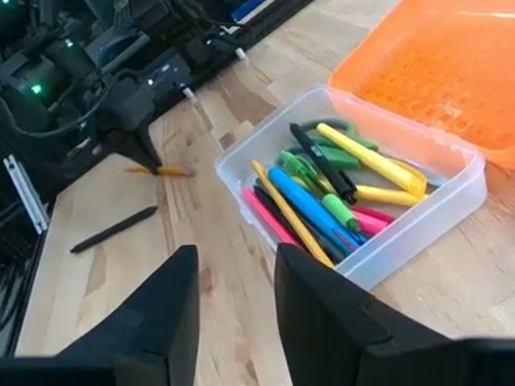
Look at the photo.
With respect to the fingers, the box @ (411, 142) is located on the right.
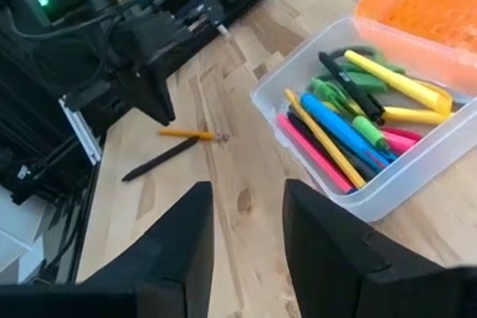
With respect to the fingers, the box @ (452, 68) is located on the right.
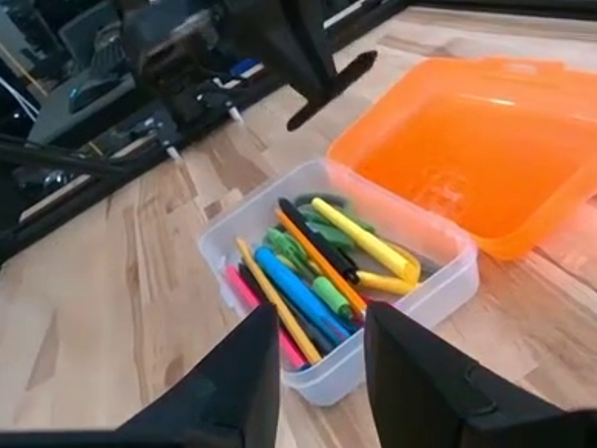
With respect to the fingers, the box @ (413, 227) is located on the right.
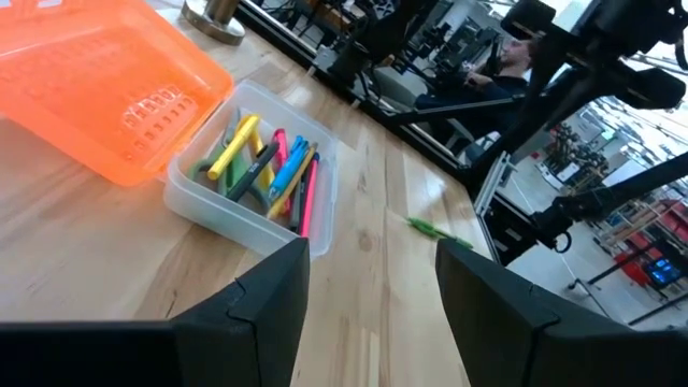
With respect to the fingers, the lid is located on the left.
